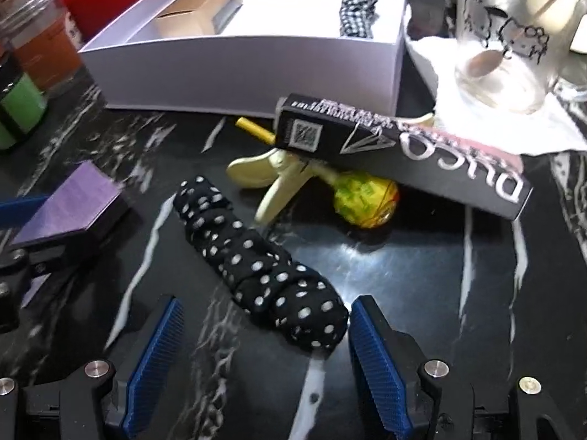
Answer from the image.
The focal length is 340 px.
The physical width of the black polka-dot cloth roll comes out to 31 mm.
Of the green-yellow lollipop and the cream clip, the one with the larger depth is the cream clip.
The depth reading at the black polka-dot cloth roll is 135 mm.
